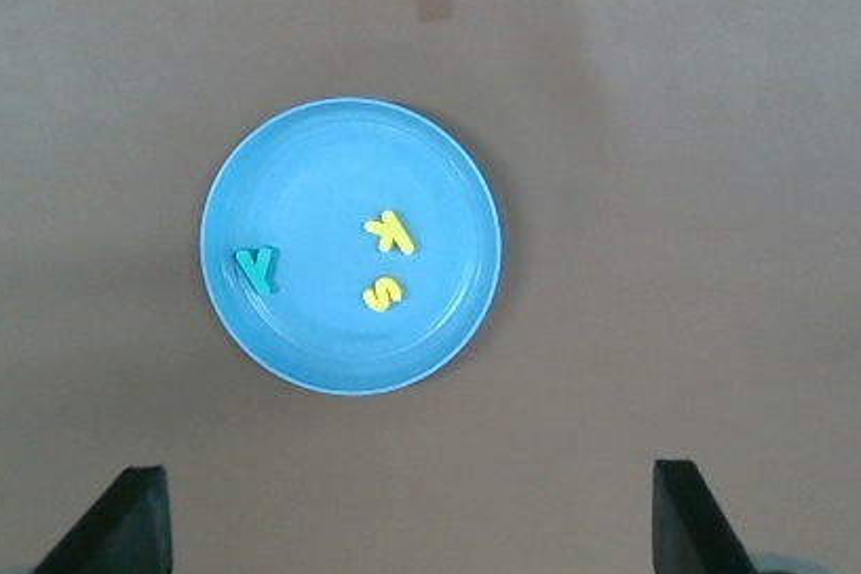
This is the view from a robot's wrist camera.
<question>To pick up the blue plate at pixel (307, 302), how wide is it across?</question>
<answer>19.7 cm</answer>
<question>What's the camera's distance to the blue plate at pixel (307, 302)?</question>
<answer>56.0 cm</answer>
